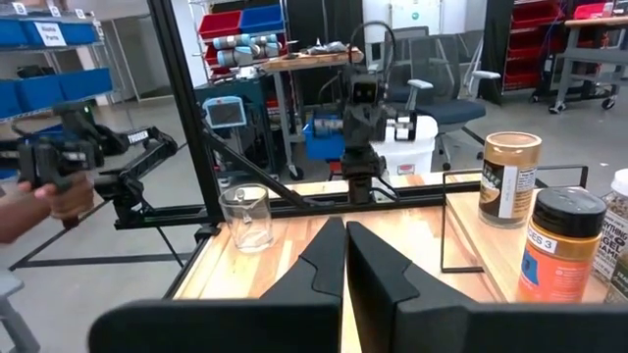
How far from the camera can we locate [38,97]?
2.936 meters

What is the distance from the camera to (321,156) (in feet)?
7.256

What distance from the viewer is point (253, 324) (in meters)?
0.035

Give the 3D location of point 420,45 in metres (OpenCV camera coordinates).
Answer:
(1.073, -1.369, 3.240)

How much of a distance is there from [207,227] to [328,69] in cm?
287.8

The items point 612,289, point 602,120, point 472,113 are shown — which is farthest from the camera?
point 602,120

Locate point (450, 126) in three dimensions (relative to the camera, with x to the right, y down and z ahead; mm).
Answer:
(1112, -430, 2609)

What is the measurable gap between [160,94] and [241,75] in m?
2.995

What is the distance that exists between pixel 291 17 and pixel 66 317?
354.7 cm

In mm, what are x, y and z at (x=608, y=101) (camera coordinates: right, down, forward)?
(3299, -876, 3549)

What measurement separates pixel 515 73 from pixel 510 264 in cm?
475.6

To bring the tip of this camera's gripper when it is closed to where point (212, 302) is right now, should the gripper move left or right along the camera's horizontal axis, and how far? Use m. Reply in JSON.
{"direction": "left", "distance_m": 0.022}

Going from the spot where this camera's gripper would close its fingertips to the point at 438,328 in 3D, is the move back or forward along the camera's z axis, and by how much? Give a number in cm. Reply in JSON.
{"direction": "back", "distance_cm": 6.5}

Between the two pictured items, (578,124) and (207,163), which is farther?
(578,124)

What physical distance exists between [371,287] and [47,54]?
513.3 cm

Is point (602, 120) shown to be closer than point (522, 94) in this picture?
Yes

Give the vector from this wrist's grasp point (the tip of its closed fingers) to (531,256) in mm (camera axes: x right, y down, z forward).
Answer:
(173, 47, 159)

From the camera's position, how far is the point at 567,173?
2287 millimetres

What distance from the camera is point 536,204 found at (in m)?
0.258

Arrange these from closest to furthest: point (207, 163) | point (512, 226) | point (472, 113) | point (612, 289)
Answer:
point (612, 289), point (512, 226), point (207, 163), point (472, 113)

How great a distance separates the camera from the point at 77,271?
203.3 cm

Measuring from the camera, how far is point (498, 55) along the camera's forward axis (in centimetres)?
403.1

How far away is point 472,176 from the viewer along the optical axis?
0.856m

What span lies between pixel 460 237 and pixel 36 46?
427.2 centimetres

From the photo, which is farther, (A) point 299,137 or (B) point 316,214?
(A) point 299,137

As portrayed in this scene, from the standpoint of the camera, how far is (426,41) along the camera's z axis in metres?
3.267

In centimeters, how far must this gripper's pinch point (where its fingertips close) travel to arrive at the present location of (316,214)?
67.3
